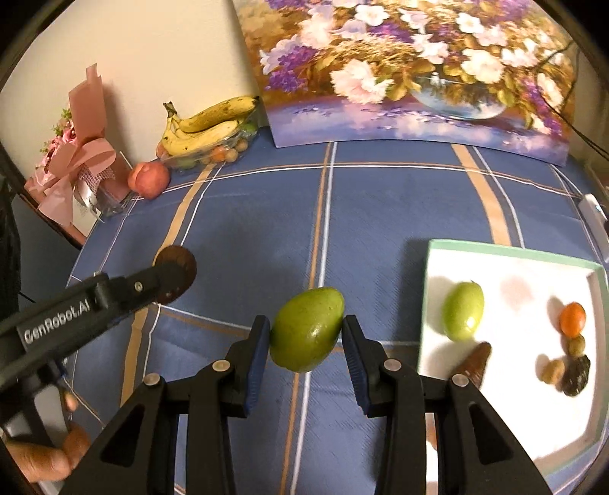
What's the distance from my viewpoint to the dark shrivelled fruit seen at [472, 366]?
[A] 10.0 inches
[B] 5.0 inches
B
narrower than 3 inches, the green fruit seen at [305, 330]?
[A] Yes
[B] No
A
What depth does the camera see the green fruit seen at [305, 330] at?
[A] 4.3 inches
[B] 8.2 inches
A
